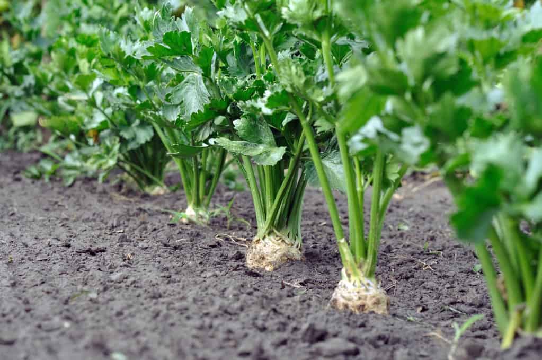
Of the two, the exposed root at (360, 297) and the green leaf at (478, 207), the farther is the exposed root.
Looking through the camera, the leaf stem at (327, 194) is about four feet away.
